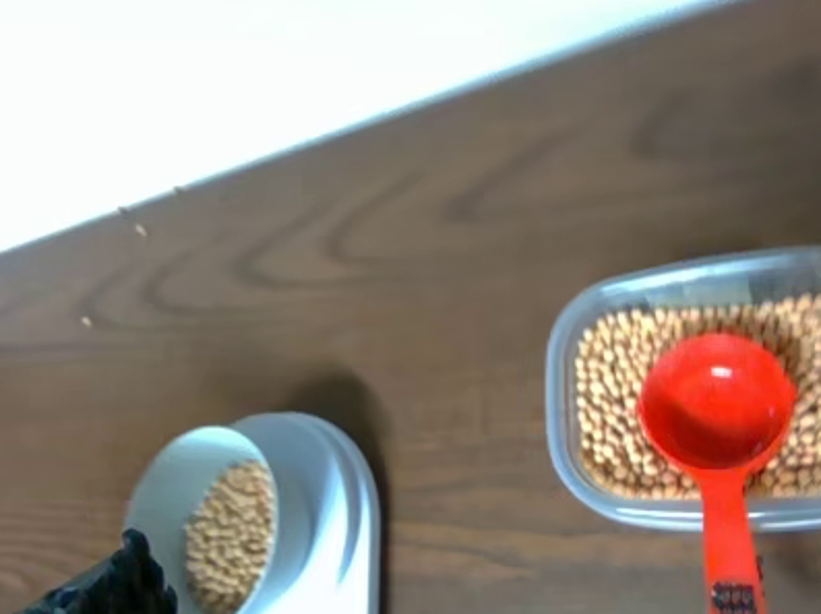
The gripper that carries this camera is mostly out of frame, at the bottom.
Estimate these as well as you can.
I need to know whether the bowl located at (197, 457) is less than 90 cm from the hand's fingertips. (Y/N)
Y
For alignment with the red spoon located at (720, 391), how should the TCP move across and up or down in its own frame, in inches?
right by 4.3 in; down by 3.1 in
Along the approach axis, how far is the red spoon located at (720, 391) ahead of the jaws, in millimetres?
199 mm
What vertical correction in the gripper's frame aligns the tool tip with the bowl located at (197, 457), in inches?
down by 6.7 in
